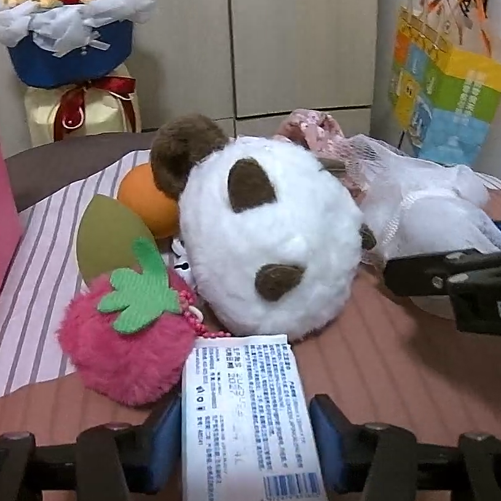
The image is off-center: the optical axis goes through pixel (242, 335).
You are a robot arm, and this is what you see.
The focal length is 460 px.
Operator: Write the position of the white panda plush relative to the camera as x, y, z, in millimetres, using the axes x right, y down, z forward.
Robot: (11, -24, 161)
